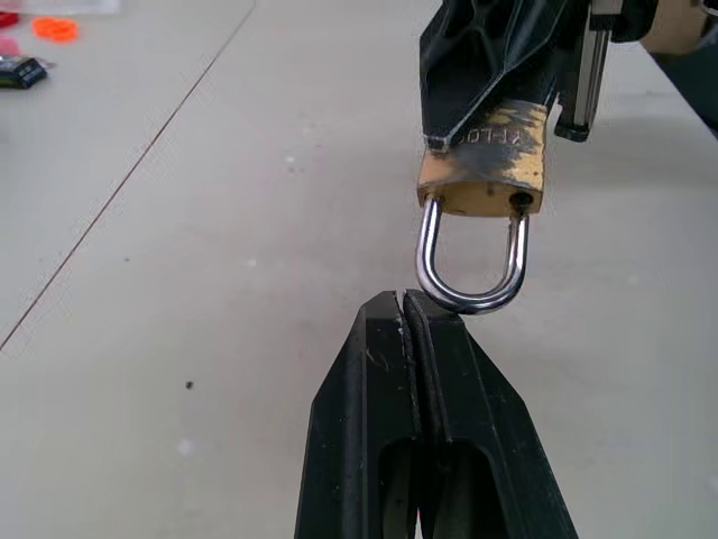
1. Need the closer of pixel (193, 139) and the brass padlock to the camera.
the brass padlock
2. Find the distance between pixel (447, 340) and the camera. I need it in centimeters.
7.2 cm
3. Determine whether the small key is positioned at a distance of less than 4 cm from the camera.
can't see any small key
